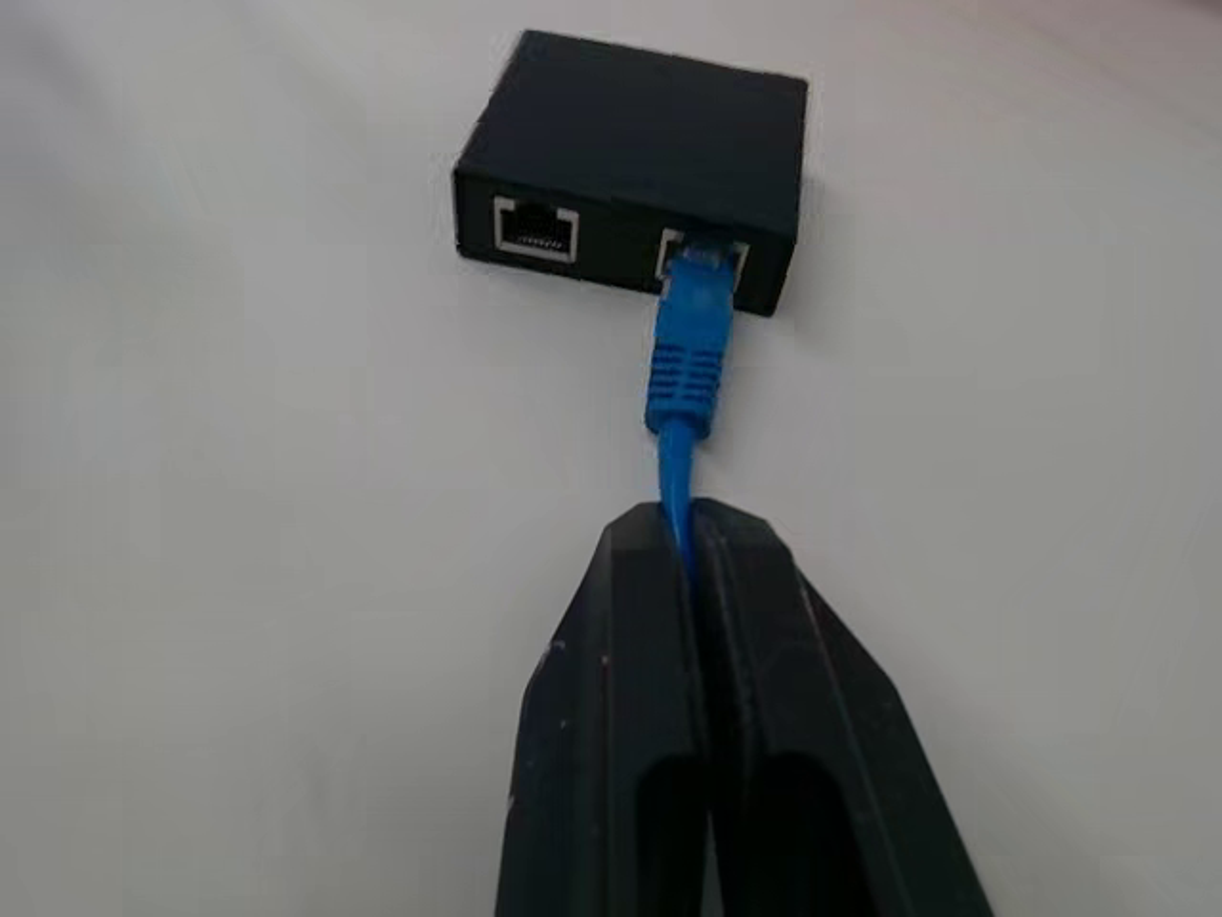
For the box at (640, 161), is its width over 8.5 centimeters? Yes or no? no
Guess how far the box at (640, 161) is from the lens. Maybe 5.0 inches.
